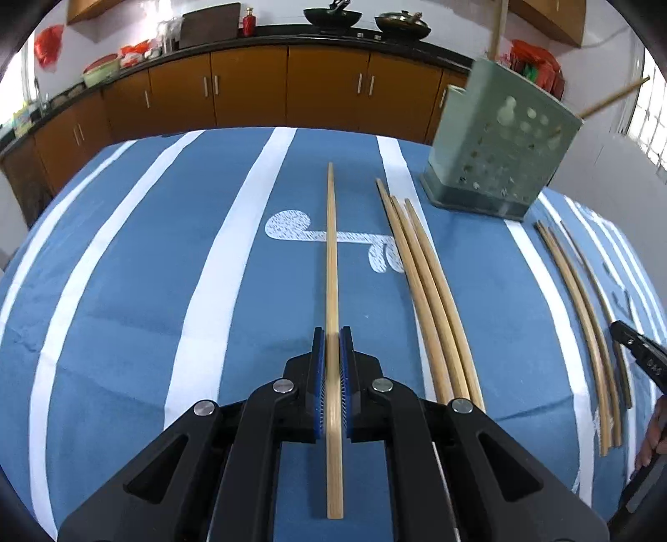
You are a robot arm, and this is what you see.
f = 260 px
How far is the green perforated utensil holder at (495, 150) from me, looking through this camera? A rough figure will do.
170 mm.
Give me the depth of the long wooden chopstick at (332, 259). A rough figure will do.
162 mm.
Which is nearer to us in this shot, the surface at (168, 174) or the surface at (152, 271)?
The surface at (152, 271).
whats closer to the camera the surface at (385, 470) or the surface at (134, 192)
The surface at (385, 470).
